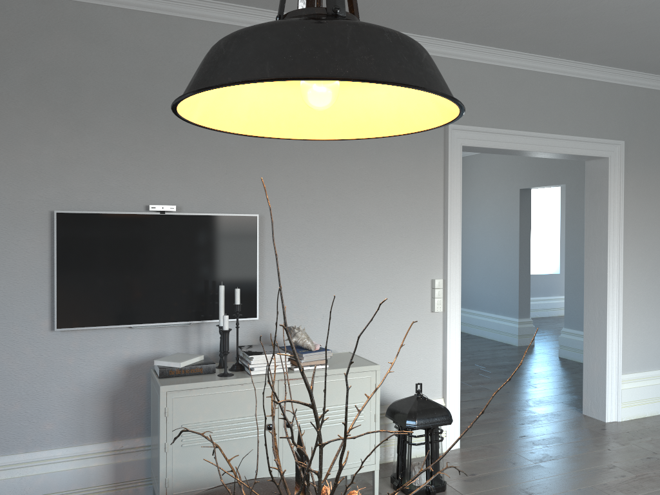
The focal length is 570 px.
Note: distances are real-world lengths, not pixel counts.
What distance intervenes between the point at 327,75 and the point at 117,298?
2545mm

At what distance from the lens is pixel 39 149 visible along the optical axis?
113 inches

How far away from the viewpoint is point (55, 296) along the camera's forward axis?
2.88 m

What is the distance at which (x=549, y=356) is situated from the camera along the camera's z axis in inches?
271

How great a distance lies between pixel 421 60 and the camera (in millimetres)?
865

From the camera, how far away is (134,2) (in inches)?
119

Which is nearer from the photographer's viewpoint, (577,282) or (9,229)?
(9,229)

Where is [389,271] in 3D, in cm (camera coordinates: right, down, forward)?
(39, 18, 369)

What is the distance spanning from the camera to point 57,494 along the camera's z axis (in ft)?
9.51

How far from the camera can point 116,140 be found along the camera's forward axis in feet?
9.92

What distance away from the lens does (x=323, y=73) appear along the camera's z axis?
30.3 inches

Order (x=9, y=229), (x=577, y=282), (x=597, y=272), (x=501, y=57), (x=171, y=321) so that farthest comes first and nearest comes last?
(x=577, y=282), (x=597, y=272), (x=501, y=57), (x=171, y=321), (x=9, y=229)

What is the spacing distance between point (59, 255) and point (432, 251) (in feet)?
7.40

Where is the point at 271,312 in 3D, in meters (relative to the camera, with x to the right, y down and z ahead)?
(-0.35, 0.41, 3.38)

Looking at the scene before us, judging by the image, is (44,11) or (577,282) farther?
(577,282)

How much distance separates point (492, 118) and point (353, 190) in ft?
3.94

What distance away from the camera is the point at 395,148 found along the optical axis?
3.70 metres

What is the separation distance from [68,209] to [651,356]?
448 centimetres

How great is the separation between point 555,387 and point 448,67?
11.0ft

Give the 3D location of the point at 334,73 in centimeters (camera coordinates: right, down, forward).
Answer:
(1, -23, 77)

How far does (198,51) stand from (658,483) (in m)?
3.66

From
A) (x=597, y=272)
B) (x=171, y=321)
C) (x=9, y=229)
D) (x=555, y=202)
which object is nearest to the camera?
(x=9, y=229)

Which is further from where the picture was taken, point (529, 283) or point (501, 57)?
point (529, 283)
